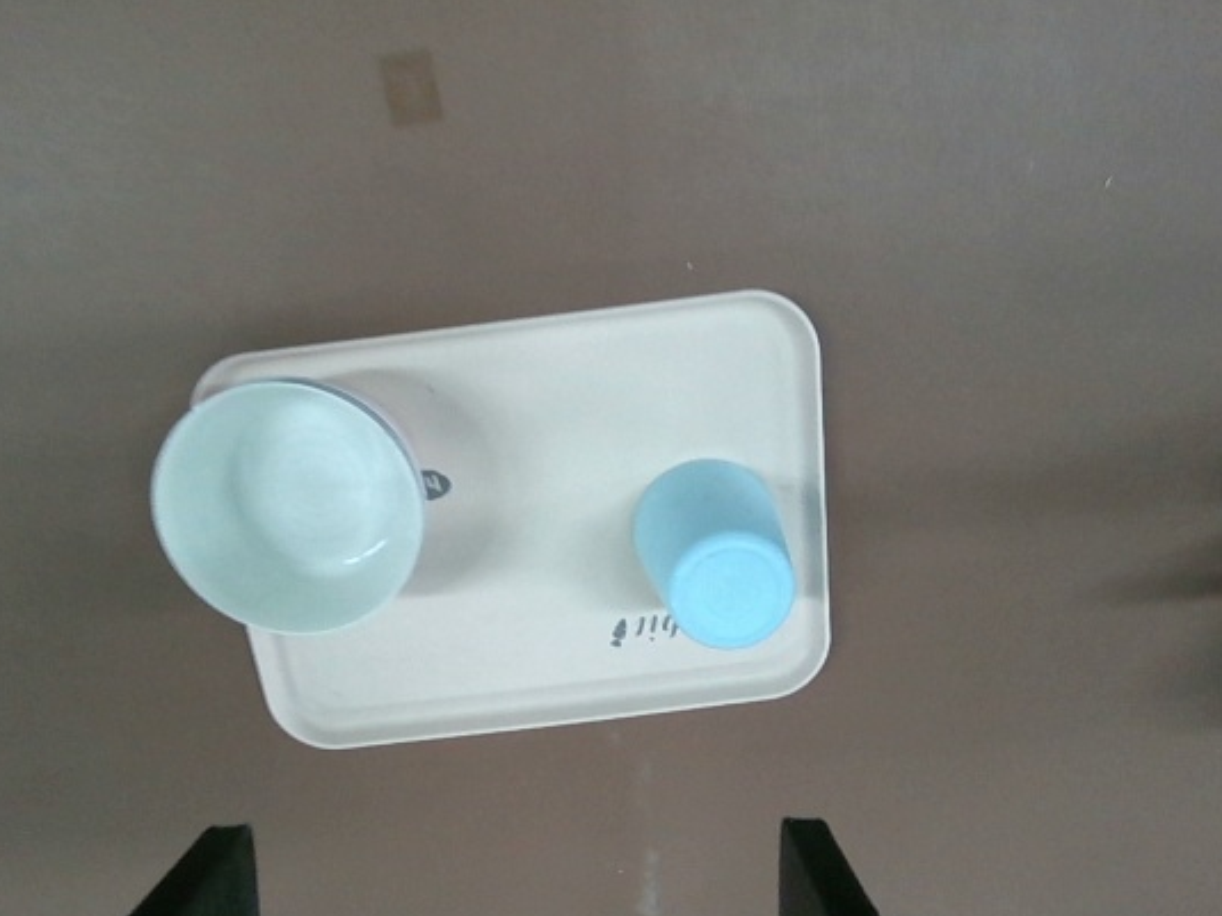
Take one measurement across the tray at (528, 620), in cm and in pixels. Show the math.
Real span: about 22.0 cm
Opposite edges: (500, 324), (550, 723)
Span in the image = sqrt((550 - 500)^2 + (723 - 324)^2) = 402 px
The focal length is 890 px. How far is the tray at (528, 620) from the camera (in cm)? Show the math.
Distance = focal length * real span / span in the image = 890 * 22.0 / 402 = 48.7 cm
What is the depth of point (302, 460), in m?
0.43
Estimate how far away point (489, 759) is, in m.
0.50
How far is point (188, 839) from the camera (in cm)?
51.4
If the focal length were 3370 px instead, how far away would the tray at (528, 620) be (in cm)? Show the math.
Distance = focal length * real span / span in the image = 3370 * 22.0 / 402 = 184.4 cm
